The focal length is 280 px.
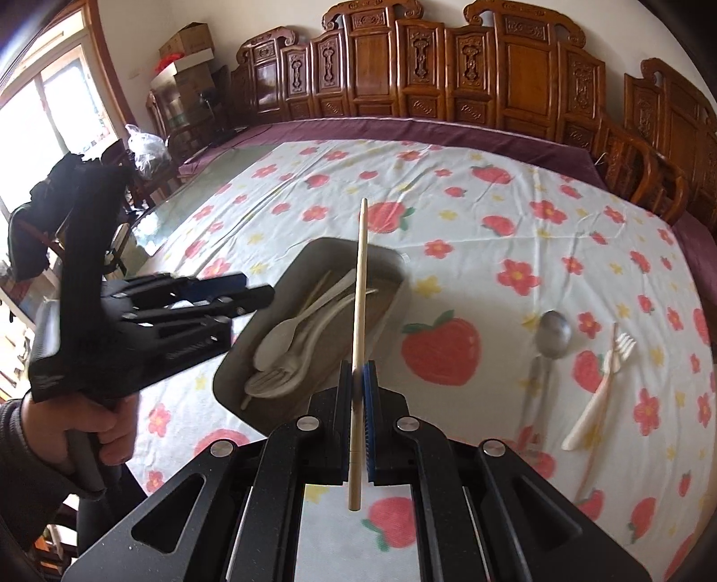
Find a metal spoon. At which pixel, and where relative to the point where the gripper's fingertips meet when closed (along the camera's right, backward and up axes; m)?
(553, 336), offset (0.200, -0.099, 0.001)

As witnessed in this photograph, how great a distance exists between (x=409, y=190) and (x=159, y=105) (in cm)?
186.8

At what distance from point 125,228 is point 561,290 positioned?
2.863ft

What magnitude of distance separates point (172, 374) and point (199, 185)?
77.3cm

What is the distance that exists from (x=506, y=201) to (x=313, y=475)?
1.511ft

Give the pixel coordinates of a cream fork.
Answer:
(604, 381)

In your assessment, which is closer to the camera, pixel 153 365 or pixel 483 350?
pixel 153 365

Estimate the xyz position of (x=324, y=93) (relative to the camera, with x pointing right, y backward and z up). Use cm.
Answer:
(-16.8, -113.0, 108.9)

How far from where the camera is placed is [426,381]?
24.3 cm

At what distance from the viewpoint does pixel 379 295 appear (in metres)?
0.307

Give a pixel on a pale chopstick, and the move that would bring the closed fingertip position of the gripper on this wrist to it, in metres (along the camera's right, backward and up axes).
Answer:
(359, 286), offset (0.000, -0.024, 0.045)

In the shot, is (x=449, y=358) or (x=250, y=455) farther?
(x=449, y=358)

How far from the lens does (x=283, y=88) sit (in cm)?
120.2

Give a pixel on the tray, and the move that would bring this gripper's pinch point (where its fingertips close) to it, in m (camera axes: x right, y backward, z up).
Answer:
[395,313], offset (0.033, -0.120, 0.026)

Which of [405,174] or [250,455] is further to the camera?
[405,174]

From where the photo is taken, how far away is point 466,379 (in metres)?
0.236

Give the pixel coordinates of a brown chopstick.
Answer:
[594, 456]

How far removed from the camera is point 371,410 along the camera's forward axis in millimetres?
87

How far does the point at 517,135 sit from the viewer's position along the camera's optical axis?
80.6 centimetres

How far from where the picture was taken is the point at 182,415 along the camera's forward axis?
0.831 feet

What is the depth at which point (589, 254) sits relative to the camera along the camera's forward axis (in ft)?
0.960

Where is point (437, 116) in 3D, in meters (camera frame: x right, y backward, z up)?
(0.354, -0.975, 0.814)
